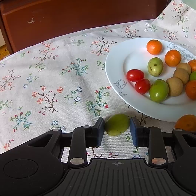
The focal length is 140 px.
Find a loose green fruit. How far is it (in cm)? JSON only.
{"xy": [116, 124], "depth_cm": 15.4}
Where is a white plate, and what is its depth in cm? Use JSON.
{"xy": [169, 109], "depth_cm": 18.1}
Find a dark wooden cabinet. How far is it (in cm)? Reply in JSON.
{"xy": [84, 4], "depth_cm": 25.8}
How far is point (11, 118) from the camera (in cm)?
16.0
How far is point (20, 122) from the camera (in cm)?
15.9
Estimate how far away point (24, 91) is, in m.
0.195
